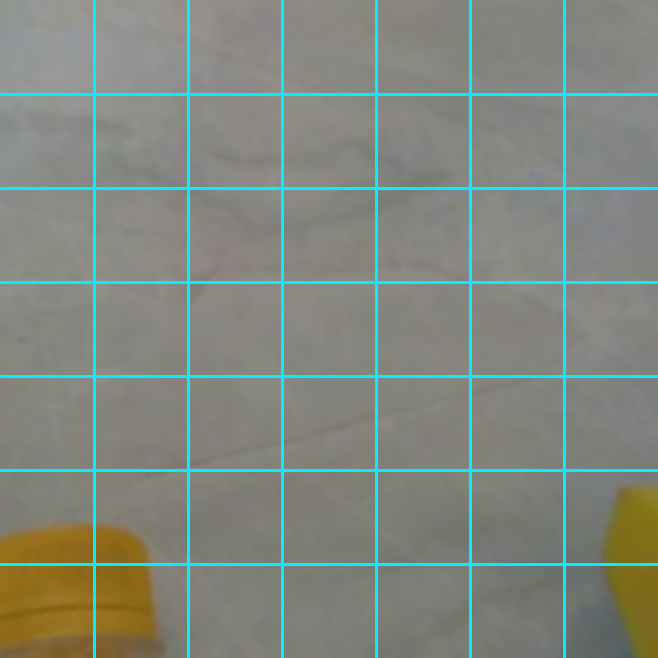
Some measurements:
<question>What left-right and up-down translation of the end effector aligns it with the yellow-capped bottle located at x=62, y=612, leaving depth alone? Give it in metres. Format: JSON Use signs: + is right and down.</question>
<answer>{"right_m": -0.025, "down_m": 0.027}</answer>
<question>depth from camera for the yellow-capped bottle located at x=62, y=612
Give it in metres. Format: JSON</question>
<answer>{"estimate_m": 0.113}</answer>
